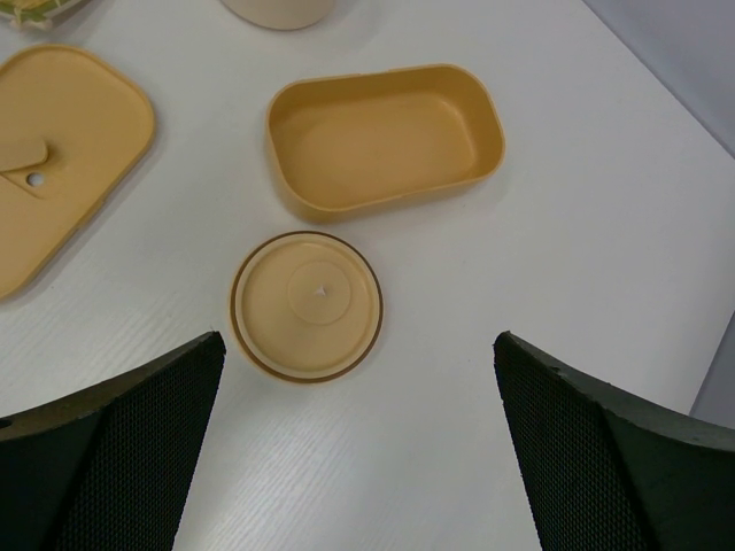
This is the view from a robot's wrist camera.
The true width of the round tan lid is 4.2in.
